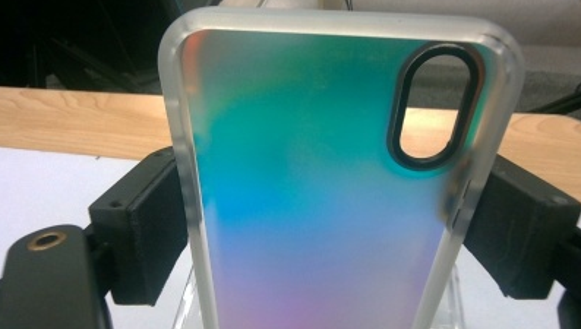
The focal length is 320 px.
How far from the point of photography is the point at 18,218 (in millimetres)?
247

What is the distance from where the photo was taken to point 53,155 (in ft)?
0.938

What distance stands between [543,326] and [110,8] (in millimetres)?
1550

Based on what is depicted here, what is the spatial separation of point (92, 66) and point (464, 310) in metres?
1.595

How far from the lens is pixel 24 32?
1.203 meters

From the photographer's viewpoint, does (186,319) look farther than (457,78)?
No

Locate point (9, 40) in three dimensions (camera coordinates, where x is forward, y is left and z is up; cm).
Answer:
(119.0, 103.8, 46.0)

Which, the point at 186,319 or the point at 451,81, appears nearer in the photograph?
the point at 186,319

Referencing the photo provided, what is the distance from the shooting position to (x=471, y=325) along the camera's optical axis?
0.164 meters

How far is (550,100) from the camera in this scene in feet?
4.078

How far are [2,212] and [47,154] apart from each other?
0.196 ft

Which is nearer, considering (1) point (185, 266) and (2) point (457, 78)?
(1) point (185, 266)

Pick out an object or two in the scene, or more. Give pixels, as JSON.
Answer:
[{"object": "iridescent phone case", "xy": [330, 183]}]

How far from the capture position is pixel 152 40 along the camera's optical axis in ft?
4.686

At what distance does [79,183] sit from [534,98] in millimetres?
1548

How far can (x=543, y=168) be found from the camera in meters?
0.242

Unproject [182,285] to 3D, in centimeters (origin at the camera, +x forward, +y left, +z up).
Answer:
(19.8, 6.7, -7.6)

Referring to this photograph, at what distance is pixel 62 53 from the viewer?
4.246 ft
